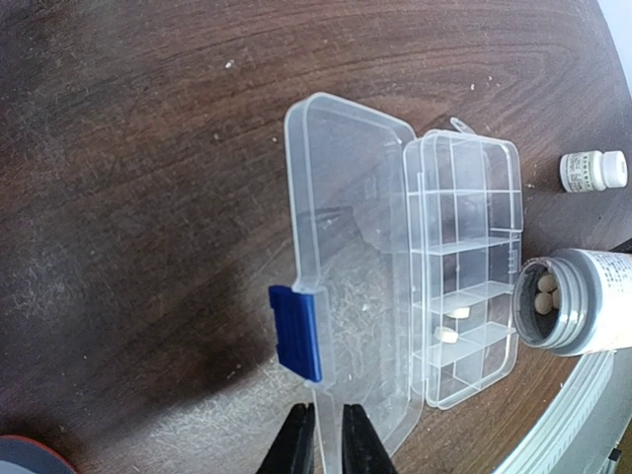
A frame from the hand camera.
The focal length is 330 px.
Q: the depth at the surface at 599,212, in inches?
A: 9.8 in
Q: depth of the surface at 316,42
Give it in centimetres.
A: 11.9 cm
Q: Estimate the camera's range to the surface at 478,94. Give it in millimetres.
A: 161 mm
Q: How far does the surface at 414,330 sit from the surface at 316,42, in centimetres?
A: 13.3 cm
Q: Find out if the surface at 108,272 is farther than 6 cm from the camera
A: Yes
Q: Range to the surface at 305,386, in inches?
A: 5.0 in
